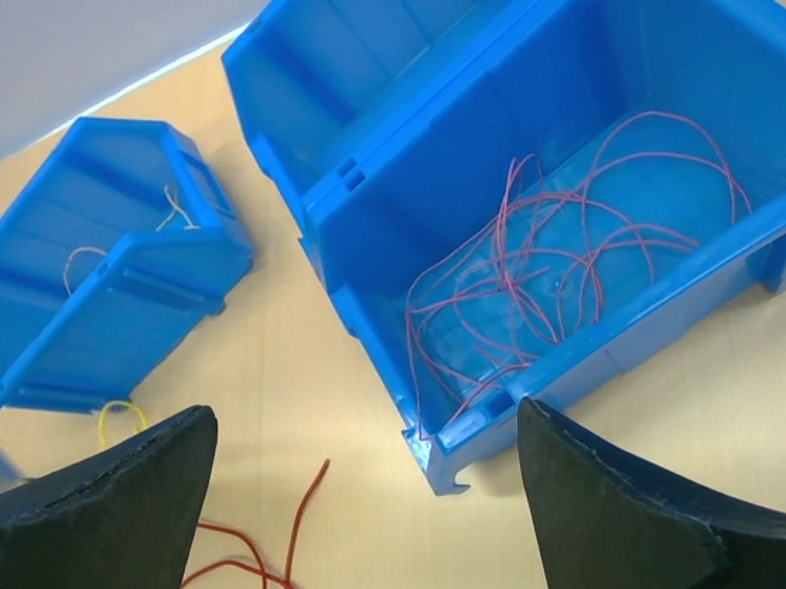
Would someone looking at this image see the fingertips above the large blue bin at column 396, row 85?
No.
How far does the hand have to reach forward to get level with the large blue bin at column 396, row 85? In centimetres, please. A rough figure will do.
34 centimetres.
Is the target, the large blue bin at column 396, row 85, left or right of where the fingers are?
Right.
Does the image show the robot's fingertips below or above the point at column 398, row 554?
Above.
